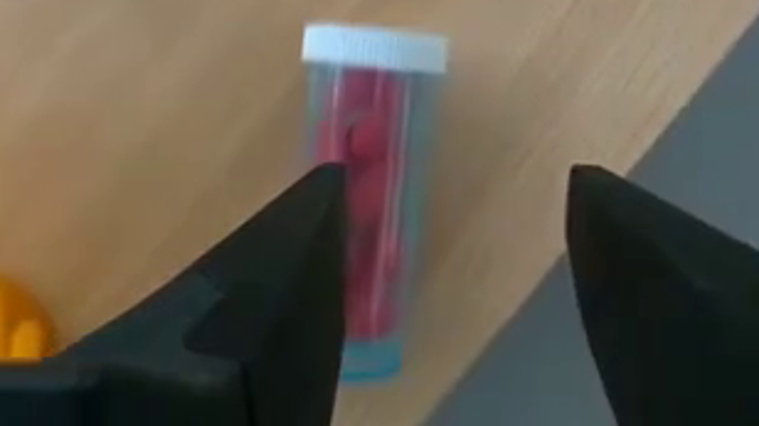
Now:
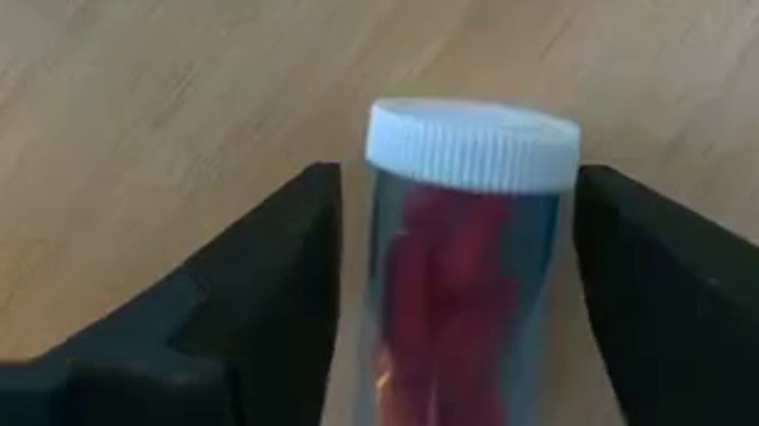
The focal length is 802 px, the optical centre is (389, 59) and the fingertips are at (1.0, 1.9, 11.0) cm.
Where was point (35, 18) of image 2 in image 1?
out of view
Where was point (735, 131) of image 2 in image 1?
[568, 58]
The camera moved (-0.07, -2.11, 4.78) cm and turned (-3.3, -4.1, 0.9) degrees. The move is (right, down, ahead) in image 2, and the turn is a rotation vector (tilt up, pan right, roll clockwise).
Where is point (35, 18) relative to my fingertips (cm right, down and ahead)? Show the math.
Same point in image 1: out of view, so can't triangulate
Depth by eye ≈ 12.0 cm
Right of the camera = (x − centre x) × depth ÷ focal length = (35 − 389) × 12.0 ÷ 802 = -5.3 cm
Down from the camera = (y − centre y) × depth ÷ focal length = (18 − 59) × 12.0 ÷ 802 = -0.6 cm
From the fingertips = (right, down, depth) − fingertips = (-5.3, -0.6, 12.0) − (1.0, 1.9, 11.0) = (-6.3, -2.5, 1.0) cm
Is that point where the fingertips would close? no
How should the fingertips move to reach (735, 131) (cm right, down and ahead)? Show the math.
Same point in image 1: (568, 58)
Lens distortion: small
Corrected for the turn = (568, 58) rotated by (3.3, 4.1, -0.9) degrees = (629, 8)
Shift in y = 8 − 131 = -123 px
Pixels from centre = 8 − 59 = -51 px
Depth = (focal length × move down − pixels from centre × move ahead) ÷ shift = (802 × (-2.11) − (-51) × 4.78) ÷ (-123) = (-1692.22 − (-243.78)) ÷ (-123) = -1448.44 ÷ (-123) = 11.8 cm
Right of the camera = (x − centre x) × depth ÷ focal length = (735 − 389) × 11.8 ÷ 802 = 5.1 cm
Down from the camera = (y − centre y) × depth ÷ focal length = (131 − 59) × 11.8 ÷ 802 = 1.1 cm
From the fingertips = (right, down, depth) − fingertips = (5.1, 1.1, 11.8) − (1.0, 1.9, 11.0) = (4.1, -0.8, 0.8) cm
Is that point where the fingertips would close? maybe
